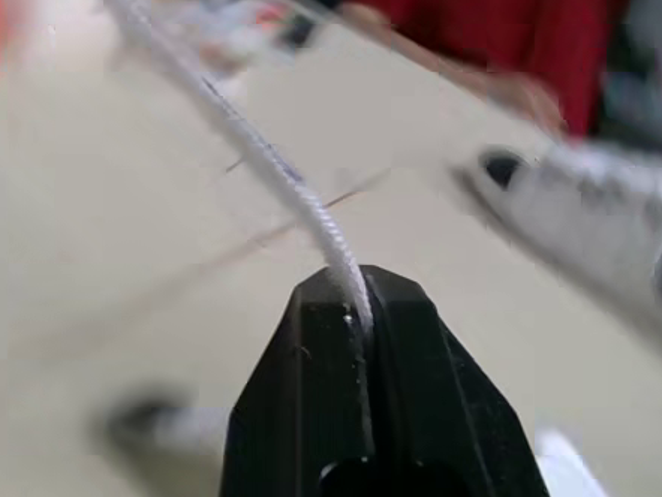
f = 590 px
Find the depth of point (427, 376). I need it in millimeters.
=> 67 millimeters
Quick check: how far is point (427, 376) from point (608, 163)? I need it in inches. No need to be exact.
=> 16 inches
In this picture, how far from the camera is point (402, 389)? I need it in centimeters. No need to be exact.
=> 7 centimeters
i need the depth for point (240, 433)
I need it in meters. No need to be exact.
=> 0.06 meters
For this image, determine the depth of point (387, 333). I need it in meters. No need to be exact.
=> 0.07 meters
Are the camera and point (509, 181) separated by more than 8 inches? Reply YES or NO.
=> YES
